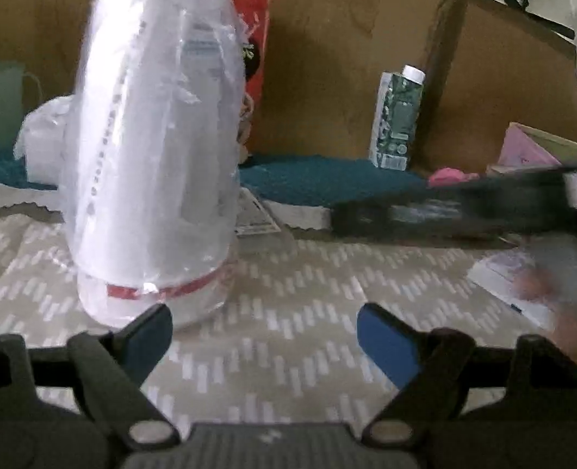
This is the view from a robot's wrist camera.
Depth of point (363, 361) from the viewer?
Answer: approximately 18.3 cm
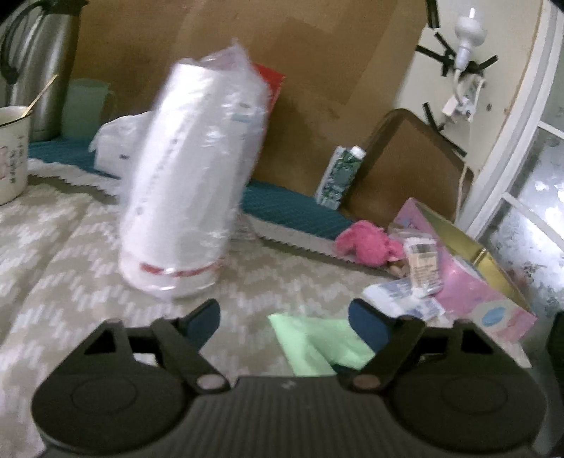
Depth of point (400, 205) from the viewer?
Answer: approximately 57.9 cm
